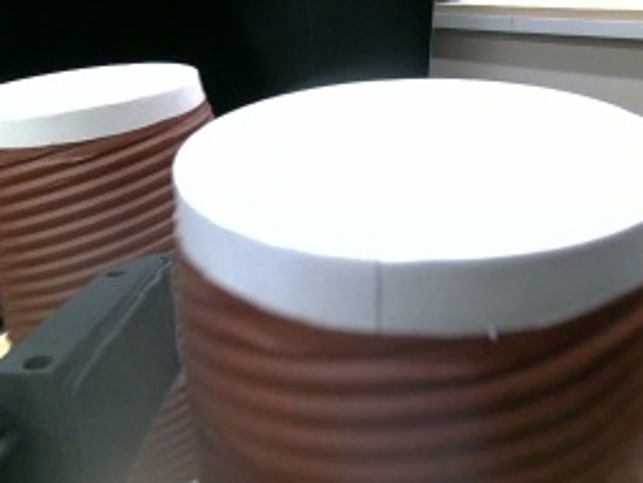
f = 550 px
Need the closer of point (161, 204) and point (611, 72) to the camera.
point (161, 204)
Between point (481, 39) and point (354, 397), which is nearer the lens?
point (354, 397)
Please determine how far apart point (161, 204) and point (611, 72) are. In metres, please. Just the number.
1.51
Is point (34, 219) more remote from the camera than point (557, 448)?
yes
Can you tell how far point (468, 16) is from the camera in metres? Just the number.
1.61
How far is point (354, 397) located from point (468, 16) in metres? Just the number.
1.74
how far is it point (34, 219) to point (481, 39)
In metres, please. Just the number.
1.66
